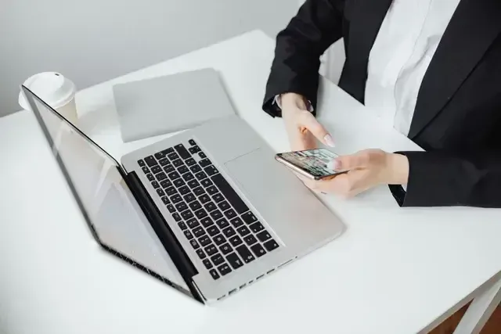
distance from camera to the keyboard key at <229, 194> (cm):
111
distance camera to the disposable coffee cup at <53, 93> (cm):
119
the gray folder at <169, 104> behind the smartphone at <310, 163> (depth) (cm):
22
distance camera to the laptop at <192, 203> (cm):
110
